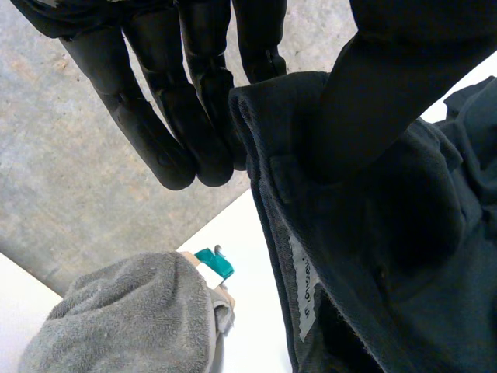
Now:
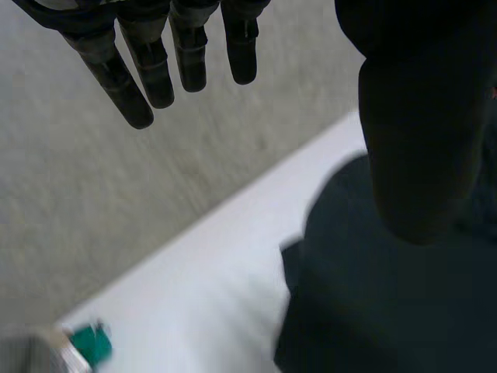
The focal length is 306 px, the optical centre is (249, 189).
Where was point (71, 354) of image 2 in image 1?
[202, 267]
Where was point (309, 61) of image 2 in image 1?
out of view
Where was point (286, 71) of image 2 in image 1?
out of view
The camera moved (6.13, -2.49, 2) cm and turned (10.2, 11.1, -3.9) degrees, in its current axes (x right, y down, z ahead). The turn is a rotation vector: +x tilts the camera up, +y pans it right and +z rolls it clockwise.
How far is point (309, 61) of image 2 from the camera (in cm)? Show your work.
In image 1: out of view, so can't triangulate
Depth ≈ 77.4 cm
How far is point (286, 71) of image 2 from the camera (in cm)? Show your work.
In image 1: out of view, so can't triangulate
Depth ≈ 74.7 cm
